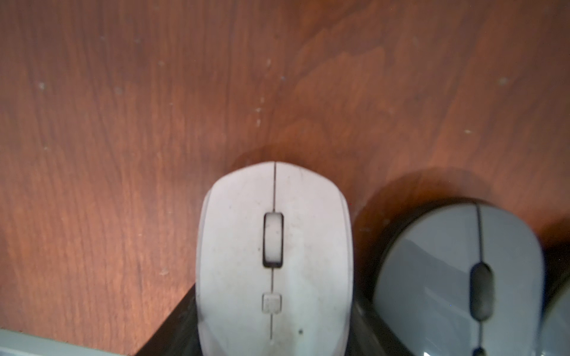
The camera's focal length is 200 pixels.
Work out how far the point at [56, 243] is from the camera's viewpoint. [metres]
0.098 metres from the camera.

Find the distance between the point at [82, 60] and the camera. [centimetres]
Looks like 7.5 centimetres.

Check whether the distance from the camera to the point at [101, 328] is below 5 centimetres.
No

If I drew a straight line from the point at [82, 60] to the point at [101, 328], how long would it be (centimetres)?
I get 13.1 centimetres.

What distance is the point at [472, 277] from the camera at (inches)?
About 2.8 inches.

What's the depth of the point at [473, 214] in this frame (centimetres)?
About 7.3 centimetres.

